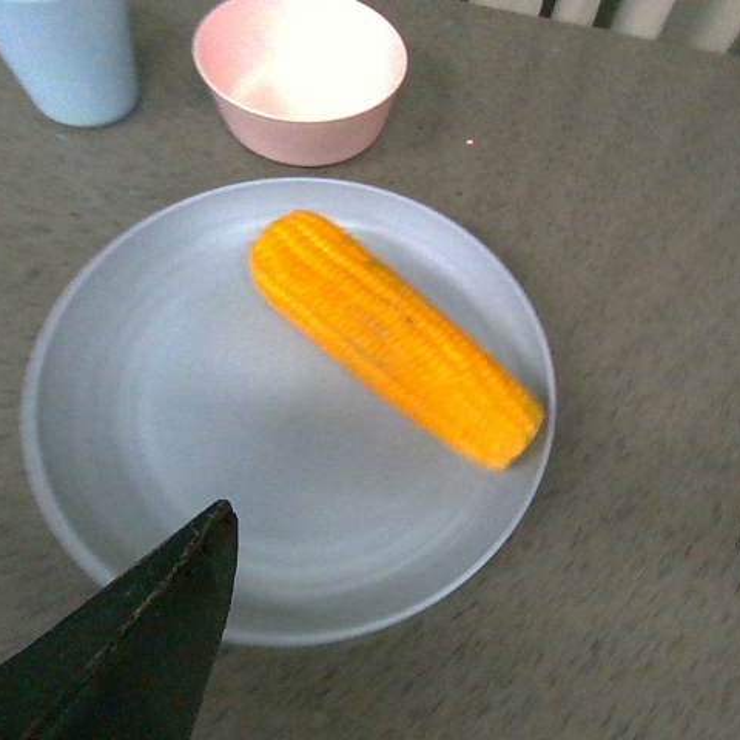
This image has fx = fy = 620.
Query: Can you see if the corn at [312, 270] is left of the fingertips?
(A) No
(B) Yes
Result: (B)
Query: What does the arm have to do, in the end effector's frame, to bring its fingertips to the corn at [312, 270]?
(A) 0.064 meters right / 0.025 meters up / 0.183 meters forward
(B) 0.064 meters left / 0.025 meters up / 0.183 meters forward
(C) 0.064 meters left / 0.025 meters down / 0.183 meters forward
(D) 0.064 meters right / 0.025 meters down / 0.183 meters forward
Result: (C)
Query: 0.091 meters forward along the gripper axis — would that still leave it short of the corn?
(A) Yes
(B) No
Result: (A)
